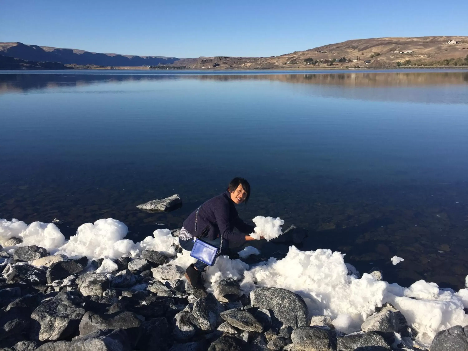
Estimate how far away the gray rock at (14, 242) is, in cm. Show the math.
Opposite edges: (4, 245), (22, 240)
Real size ≈ 40.8 cm
Size in pixels = √((22 - 4)² + (245 - 240)²) = 19 px
Focal length ≈ 350 px
Depth = focal length × real size / size in pixels = 350 × 40.8 / 19 = 751.6 cm
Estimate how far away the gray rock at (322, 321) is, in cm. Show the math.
Opposite edges: (310, 323), (334, 327)
Real size ≈ 35.4 cm
Size in pixels = √((334 - 310)² + (327 - 323)²) = 24 px
Depth = focal length × real size / size in pixels = 350 × 35.4 / 24 = 516.2 cm
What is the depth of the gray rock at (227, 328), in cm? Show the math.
Opposite edges: (221, 323), (235, 334)
Real size ≈ 25.0 cm
Size in pixels = √((235 - 221)² + (334 - 323)²) = 18 px
Depth = focal length × real size / size in pixels = 350 × 25.0 / 18 = 486.1 cm
